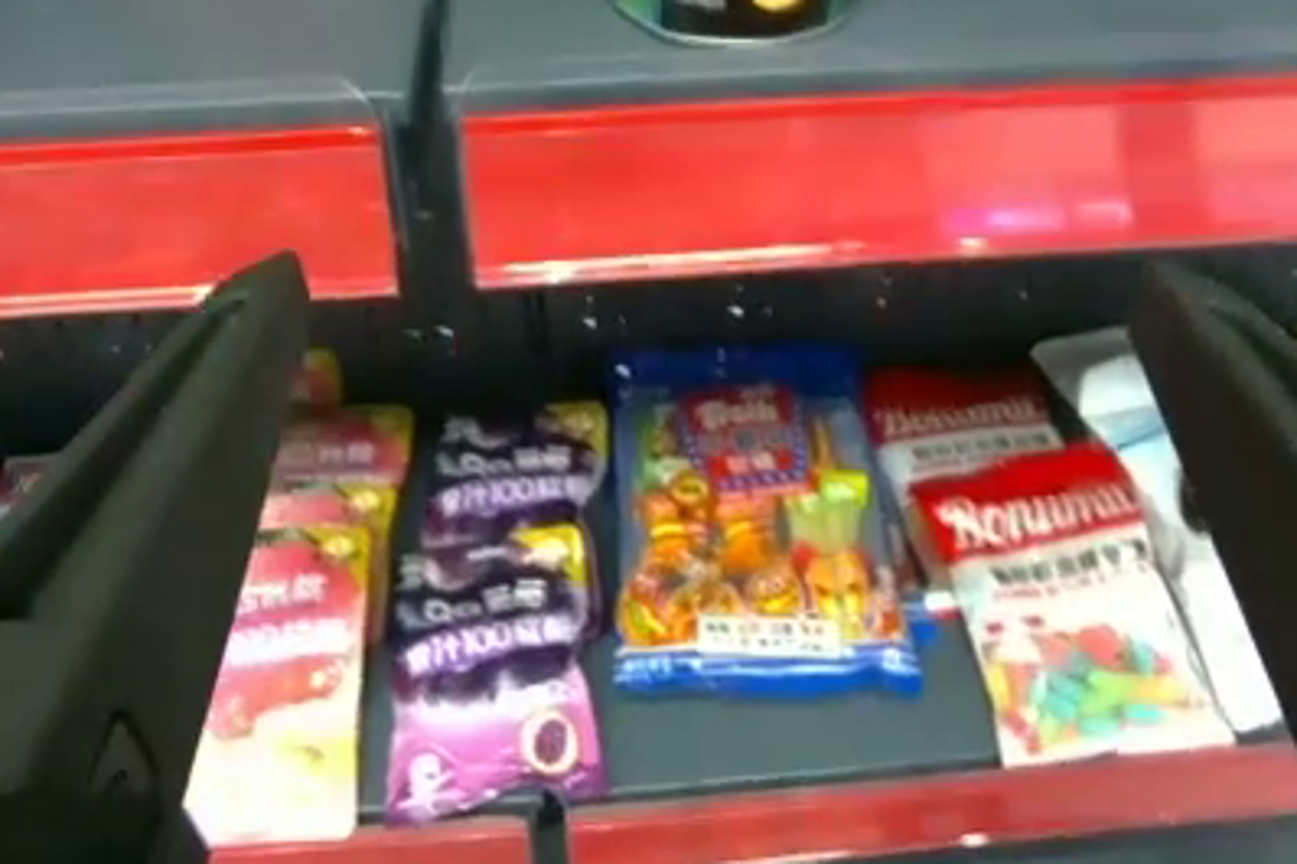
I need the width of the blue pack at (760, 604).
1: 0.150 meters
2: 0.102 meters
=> 1
